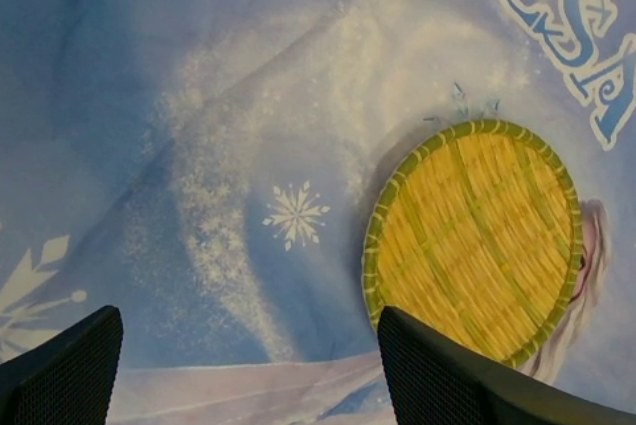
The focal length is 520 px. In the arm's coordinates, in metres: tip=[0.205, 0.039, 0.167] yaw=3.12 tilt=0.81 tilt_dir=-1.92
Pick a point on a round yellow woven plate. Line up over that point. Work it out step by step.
Round yellow woven plate: pixel (475, 237)
Spot straight below the gripper: (164, 258)
Offset right in the image: about 0.209 m
Offset up in the image: about 0.008 m
Image right, in the arm's axes = (cos(yaw), sin(yaw)) = (cos(3.12), sin(3.12)) = (-1.000, 0.022)
Image up, in the arm's axes = (-sin(yaw), cos(yaw)) = (-0.022, -1.000)
Move = offset right * image right + offset up * image up = 0.209 * (-1.000, 0.022) + 0.008 * (-0.022, -1.000) = (-0.209, -0.003) m
Goal = tip + move = (0.205, 0.039) + (-0.209, -0.003) = (-0.004, 0.036) m
Length of the move = sqrt((-0.209)^2 + (-0.003)^2) = 0.209 m
Already lined up (within 0.02 m)? 0.209 >= 0.02, so no
